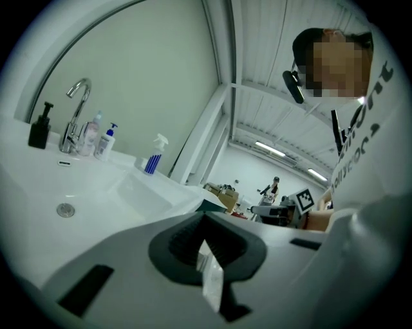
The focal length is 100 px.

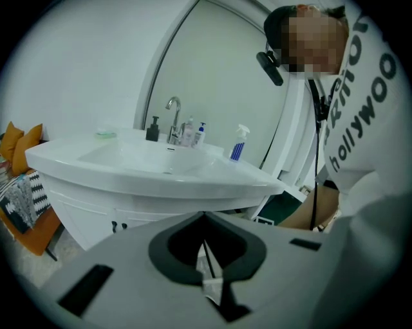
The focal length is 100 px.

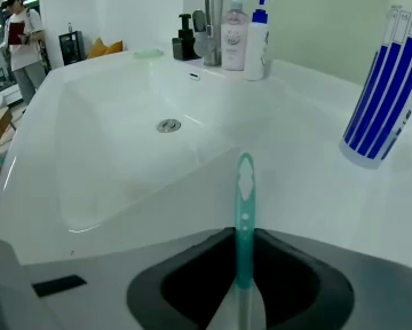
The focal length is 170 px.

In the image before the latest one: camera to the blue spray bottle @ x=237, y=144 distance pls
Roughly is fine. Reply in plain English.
The blue spray bottle @ x=237, y=144 has a depth from the camera of 62 cm.
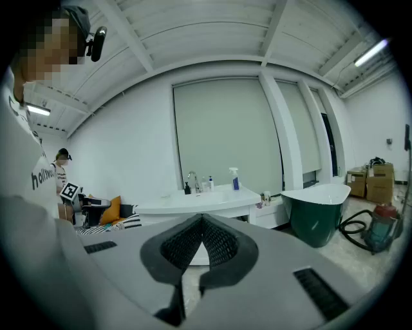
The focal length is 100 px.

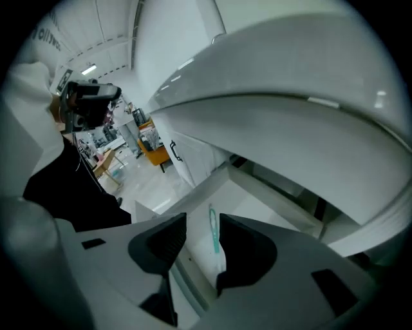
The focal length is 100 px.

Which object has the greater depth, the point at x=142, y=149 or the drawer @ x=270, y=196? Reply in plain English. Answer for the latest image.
Seen from the camera, of the point at x=142, y=149 and the drawer @ x=270, y=196 the further one is the point at x=142, y=149.
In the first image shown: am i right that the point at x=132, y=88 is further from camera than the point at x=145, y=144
no
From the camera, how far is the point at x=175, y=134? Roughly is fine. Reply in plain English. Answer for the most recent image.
The distance between the lens and the point at x=175, y=134 is 38 cm.
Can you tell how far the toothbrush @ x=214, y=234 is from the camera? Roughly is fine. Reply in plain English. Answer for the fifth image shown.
The camera's distance to the toothbrush @ x=214, y=234 comes out to 19 cm.
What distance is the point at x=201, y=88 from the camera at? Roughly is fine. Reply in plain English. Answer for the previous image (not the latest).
Seen from the camera, the point at x=201, y=88 lies at a depth of 140 cm.
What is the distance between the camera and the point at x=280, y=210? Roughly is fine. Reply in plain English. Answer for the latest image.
From the lens, the point at x=280, y=210 is about 15 cm away.
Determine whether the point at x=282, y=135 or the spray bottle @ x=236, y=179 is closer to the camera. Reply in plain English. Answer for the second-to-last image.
Looking at the point at x=282, y=135 and the spray bottle @ x=236, y=179, what sits nearer the lens is the spray bottle @ x=236, y=179.
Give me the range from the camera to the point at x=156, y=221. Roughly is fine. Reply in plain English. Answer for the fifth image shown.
The camera is separated from the point at x=156, y=221 by 7 cm.
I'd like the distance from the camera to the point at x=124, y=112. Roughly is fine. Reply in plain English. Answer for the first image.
The camera's distance to the point at x=124, y=112 comes out to 52 cm.
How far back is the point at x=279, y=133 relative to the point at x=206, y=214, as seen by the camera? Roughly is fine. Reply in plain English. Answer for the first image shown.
Subtracting the depth of the point at x=206, y=214 from that of the point at x=279, y=133 gives 253 cm.
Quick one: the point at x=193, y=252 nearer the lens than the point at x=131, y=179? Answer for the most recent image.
yes
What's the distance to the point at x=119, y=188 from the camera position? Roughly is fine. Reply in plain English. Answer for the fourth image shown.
The depth at the point at x=119, y=188 is 123 cm.
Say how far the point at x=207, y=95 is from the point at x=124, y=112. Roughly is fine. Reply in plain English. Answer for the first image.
The actual distance between the point at x=207, y=95 and the point at x=124, y=112 is close to 135 cm.
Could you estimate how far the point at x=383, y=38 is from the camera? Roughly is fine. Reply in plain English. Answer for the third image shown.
The point at x=383, y=38 appears at a camera distance of 8 cm.
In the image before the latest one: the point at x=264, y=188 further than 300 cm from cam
no
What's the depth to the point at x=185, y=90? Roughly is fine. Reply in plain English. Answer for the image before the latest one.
The camera's distance to the point at x=185, y=90 comes out to 142 cm.
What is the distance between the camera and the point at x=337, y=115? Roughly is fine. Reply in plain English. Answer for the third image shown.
The distance from the camera to the point at x=337, y=115 is 24 cm.
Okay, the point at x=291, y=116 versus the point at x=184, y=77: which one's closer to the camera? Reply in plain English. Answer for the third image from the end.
Of the two, the point at x=291, y=116 and the point at x=184, y=77, the one nearest the camera is the point at x=291, y=116.
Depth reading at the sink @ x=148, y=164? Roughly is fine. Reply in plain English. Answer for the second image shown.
The camera sees the sink @ x=148, y=164 at a depth of 50 cm.
